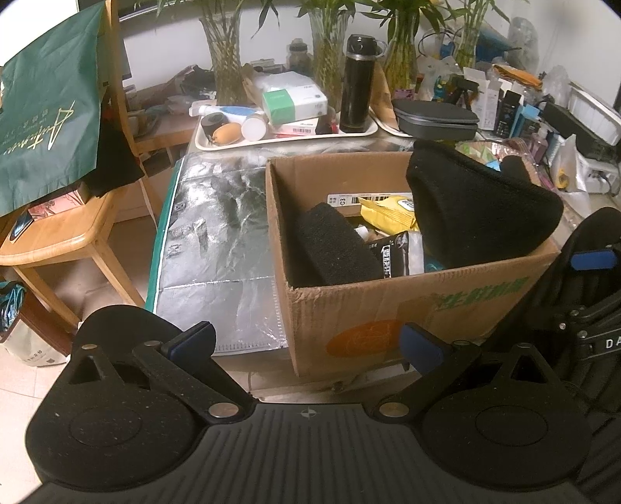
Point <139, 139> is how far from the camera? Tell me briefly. That's 32 inches.
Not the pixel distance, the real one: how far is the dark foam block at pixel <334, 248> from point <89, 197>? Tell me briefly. Just about 25 inches.
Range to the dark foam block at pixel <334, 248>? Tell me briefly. Roughly 9 inches from the viewpoint.
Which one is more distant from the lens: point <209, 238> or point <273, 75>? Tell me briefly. The farther one is point <273, 75>.
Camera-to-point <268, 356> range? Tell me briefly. Maybe 13 inches.
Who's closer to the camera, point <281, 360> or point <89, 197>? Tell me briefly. That would be point <281, 360>.
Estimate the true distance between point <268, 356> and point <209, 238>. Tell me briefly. That's roughly 8 inches.
